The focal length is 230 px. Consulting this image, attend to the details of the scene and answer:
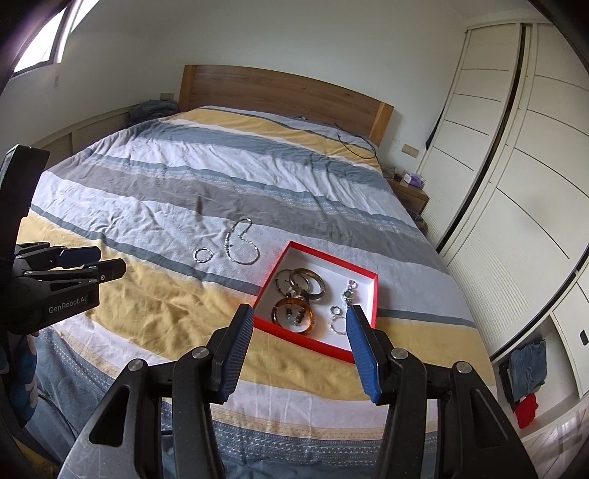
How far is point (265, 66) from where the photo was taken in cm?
138.4

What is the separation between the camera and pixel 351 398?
11.20 inches

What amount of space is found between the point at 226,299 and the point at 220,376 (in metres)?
0.322

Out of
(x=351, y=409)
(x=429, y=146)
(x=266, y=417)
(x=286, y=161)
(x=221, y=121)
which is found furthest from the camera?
(x=429, y=146)

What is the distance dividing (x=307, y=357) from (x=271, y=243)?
0.270 meters

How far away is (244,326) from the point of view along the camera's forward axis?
0.098 m

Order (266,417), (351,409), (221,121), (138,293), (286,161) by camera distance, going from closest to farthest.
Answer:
(266,417)
(351,409)
(138,293)
(286,161)
(221,121)

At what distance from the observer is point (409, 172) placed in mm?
1921

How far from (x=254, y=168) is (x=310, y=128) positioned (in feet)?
2.868

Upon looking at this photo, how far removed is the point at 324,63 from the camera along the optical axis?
4.476 ft

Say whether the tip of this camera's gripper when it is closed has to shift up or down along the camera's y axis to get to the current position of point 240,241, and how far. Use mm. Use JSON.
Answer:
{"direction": "up", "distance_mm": 56}

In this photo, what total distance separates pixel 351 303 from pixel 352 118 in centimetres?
171.1

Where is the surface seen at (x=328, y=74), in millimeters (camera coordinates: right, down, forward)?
(228, -1426, 1419)

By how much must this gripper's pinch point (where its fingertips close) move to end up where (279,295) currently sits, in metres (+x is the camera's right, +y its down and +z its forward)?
(-0.038, 0.046, 0.282)

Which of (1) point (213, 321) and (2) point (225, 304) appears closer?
(1) point (213, 321)

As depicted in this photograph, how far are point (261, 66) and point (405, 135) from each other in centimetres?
138.8

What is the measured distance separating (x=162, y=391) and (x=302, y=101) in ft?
6.404

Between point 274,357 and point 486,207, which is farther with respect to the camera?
point 486,207

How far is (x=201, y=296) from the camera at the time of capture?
0.363m

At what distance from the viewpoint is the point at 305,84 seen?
4.803 feet

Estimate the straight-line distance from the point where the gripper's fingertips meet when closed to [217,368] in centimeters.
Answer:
6.8

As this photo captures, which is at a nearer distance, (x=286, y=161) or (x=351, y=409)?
(x=351, y=409)

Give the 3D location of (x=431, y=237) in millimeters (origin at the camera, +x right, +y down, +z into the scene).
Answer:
(1028, -105, 1562)

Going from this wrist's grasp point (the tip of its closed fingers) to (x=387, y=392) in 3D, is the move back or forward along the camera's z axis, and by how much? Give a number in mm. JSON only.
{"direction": "back", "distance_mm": 67}

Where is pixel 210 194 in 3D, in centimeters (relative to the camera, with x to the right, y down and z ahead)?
(-25.7, -16.1, 60.3)

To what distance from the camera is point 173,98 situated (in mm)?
1526

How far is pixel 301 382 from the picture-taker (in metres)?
0.293
